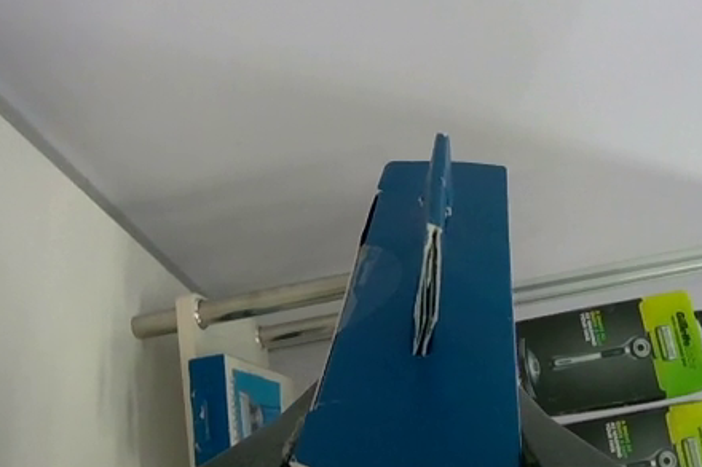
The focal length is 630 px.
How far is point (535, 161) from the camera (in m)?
0.668
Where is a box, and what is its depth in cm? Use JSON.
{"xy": [635, 351], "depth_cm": 60.3}
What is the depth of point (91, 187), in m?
0.596
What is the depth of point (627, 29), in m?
0.520
